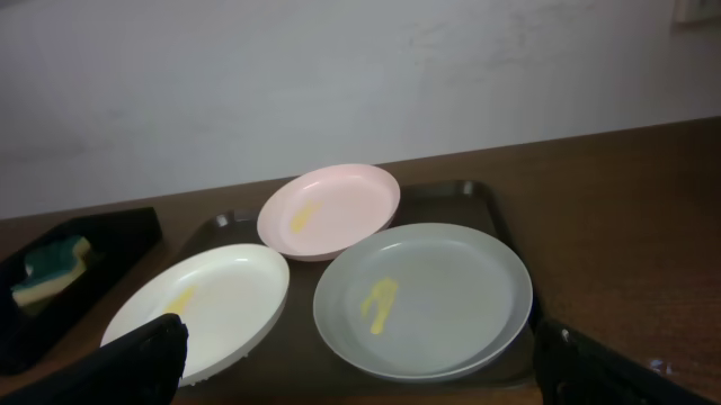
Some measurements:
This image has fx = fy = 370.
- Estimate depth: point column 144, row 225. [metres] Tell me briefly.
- The camera sees point column 144, row 225 at a depth of 0.539 metres.
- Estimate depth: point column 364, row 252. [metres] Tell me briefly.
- The camera sees point column 364, row 252 at a depth of 0.386 metres.
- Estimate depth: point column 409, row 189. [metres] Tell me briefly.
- The camera sees point column 409, row 189 at a depth of 0.498 metres.
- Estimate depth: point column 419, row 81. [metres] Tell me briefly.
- The camera sees point column 419, row 81 at a depth of 0.563 metres.
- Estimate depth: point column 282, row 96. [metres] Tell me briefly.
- The camera sees point column 282, row 96 at a depth of 0.600 metres.
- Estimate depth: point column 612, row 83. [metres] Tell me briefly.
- The camera sees point column 612, row 83 at a depth of 0.529 metres.
